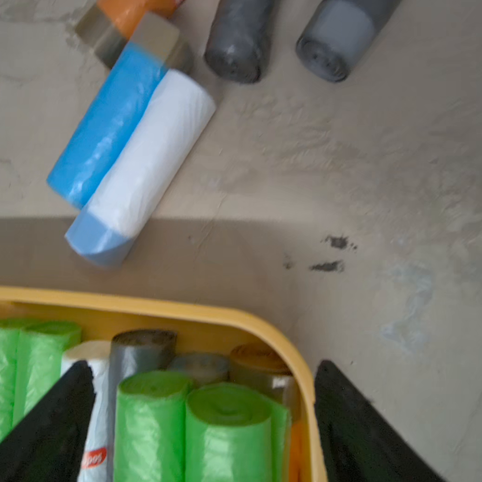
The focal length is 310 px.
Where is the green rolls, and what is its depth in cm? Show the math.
Position in the image: (225, 435)
Endpoints: (185, 436), (271, 436)
Apparent size = 271 - 185 = 86 px
Actual size ≈ 4.4 cm
Distance = focal length · actual size / apparent size = 310 · 4.4 / 86 = 15.9 cm
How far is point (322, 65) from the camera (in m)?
0.233
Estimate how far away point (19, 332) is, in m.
0.241
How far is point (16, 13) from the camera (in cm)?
33.4
